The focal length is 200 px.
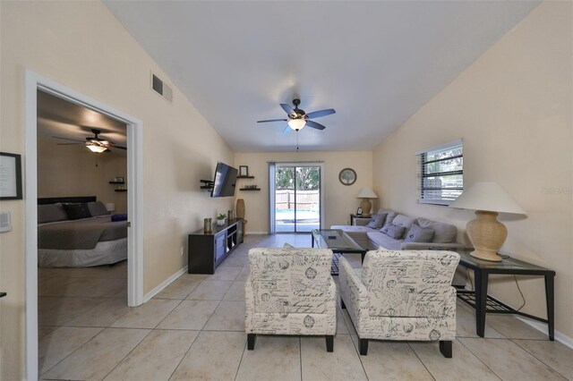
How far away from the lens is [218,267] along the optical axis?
3.45 m

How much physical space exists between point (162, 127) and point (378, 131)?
173 inches

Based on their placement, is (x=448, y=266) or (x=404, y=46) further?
(x=404, y=46)

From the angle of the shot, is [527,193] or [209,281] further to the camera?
[209,281]

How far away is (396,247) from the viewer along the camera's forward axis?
329 cm

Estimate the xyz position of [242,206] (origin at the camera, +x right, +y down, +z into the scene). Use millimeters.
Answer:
(-1309, 463, 5875)

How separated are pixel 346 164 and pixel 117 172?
703cm

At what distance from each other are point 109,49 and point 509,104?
166 inches

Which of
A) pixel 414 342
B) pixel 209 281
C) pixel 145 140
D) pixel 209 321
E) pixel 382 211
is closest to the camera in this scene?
pixel 414 342

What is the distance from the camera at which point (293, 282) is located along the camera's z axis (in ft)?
5.09

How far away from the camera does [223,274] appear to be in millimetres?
3219

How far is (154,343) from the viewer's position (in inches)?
68.6

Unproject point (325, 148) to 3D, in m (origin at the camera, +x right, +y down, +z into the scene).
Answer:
(1.14, -1.25, 5.85)

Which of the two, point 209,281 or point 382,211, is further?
point 382,211

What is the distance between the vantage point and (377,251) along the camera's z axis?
154cm

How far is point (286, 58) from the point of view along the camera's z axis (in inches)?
97.4

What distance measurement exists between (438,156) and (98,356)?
15.9ft

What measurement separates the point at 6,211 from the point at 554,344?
13.9 feet

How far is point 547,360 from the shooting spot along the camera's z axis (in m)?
1.56

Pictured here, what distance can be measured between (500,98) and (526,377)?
261 centimetres

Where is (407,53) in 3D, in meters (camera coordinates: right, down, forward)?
(1.46, -1.66, 2.40)

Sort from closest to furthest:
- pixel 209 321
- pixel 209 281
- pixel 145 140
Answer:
pixel 209 321 < pixel 145 140 < pixel 209 281

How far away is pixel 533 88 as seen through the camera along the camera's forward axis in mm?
1938
